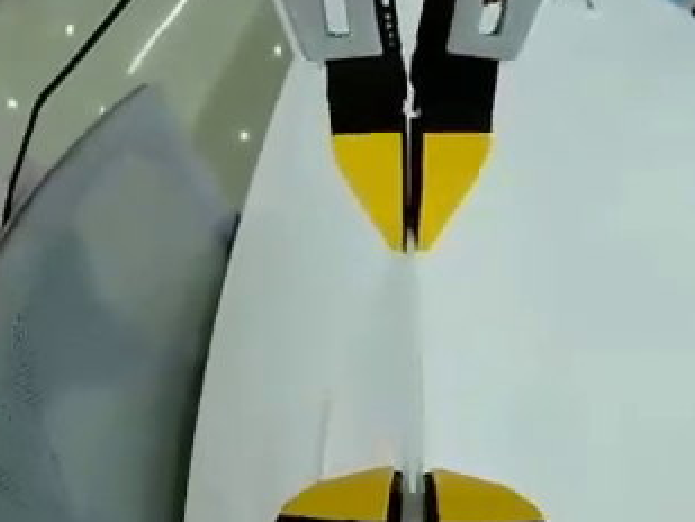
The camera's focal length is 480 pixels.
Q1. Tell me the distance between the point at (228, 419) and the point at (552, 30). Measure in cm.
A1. 85.2 centimetres

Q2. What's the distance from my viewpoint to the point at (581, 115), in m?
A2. 0.635 metres

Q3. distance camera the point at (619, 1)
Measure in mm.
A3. 987 millimetres

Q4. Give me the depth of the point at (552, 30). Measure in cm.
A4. 76.9 centimetres

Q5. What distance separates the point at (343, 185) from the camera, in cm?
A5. 48.3 centimetres

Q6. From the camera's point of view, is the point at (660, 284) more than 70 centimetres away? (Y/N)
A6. N

